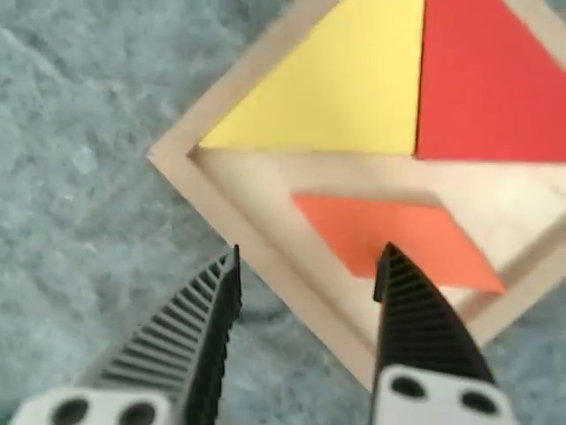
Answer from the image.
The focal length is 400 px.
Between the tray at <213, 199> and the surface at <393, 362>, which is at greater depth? the tray at <213, 199>
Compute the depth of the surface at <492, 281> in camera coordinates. 12.8 cm
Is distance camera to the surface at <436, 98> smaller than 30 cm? yes
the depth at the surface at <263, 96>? 12.2 cm
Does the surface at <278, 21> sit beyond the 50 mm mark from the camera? yes
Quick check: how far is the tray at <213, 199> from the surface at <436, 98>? 7.4 cm
